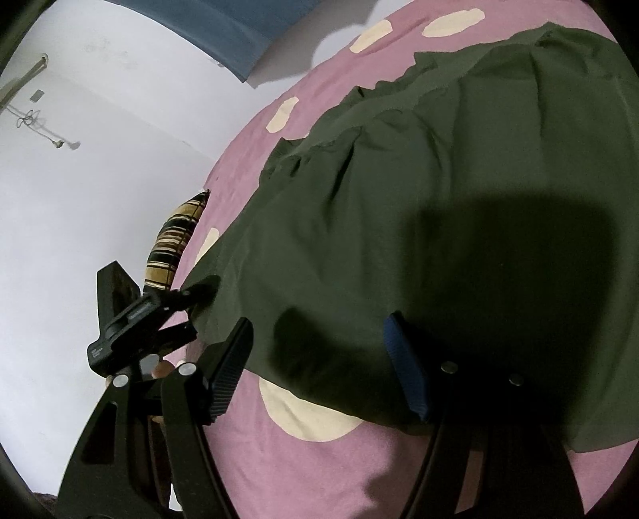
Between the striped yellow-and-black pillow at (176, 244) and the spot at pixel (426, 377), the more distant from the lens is the striped yellow-and-black pillow at (176, 244).
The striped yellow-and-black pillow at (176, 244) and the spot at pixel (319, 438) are 730 millimeters apart.
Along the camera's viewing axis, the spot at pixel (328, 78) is 359 millimeters out.
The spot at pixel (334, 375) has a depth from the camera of 114 millimeters.
